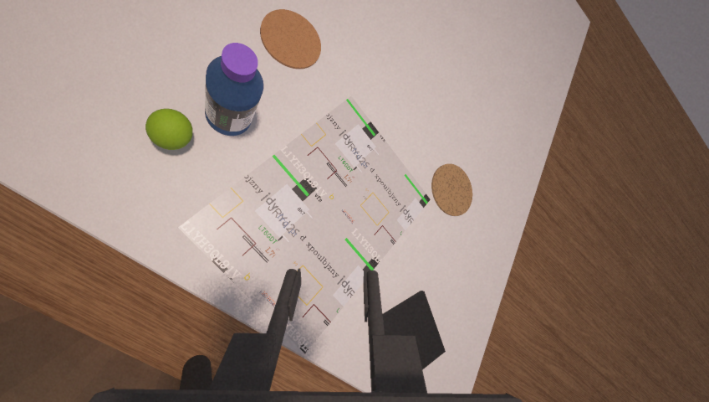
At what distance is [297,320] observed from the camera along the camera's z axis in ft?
1.20

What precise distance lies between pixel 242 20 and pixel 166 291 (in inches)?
39.49

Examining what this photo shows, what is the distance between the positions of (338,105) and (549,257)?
223.9 centimetres

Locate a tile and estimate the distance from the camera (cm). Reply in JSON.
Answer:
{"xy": [417, 324], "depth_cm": 43.4}

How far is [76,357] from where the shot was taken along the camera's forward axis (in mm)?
787

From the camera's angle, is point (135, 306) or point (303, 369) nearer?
point (135, 306)

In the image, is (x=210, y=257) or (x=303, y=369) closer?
(x=210, y=257)

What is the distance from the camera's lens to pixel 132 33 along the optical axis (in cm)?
33.1

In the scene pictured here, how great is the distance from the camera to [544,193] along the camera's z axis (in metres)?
2.19

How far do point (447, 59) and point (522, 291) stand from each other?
6.004ft

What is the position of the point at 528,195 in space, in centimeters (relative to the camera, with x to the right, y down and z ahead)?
(36.5, -1.1, 61.8)

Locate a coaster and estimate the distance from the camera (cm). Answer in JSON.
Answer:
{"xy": [290, 38], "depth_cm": 41.6}

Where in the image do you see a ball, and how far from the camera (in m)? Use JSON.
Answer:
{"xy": [169, 129], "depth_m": 0.296}

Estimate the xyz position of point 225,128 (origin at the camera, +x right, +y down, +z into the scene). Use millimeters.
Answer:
(-149, -83, 341)

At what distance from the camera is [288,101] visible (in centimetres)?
40.5

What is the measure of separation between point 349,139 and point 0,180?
36.3 cm

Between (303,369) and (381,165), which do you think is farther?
(303,369)

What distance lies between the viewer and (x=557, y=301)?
6.741ft

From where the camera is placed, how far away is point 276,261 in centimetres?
36.4

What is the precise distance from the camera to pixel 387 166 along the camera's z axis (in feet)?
1.52

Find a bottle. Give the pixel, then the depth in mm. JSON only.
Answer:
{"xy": [232, 90], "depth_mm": 275}
